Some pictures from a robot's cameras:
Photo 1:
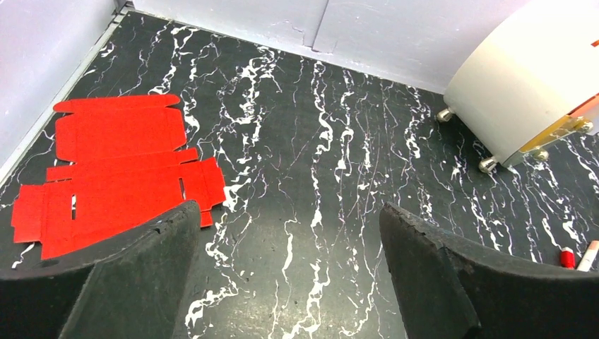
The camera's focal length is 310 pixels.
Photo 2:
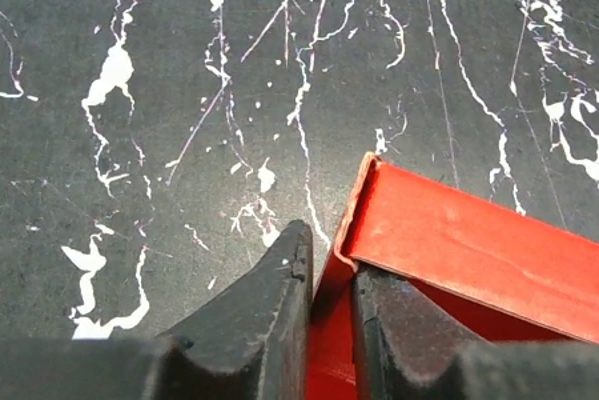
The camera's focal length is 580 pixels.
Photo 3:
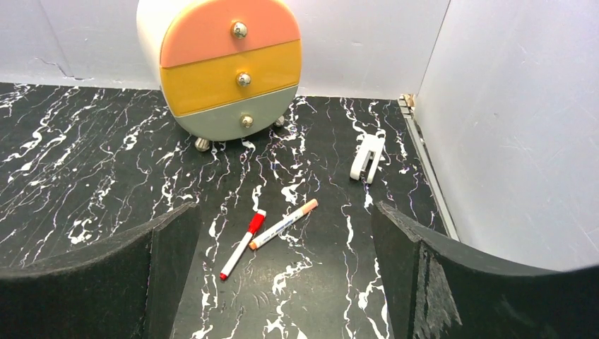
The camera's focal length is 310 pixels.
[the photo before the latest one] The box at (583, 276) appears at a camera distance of 110 mm.
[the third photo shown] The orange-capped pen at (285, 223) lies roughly 299 mm from the fingertips.
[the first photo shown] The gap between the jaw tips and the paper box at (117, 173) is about 333 mm.
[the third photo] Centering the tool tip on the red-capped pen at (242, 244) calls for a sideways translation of 69 mm left.
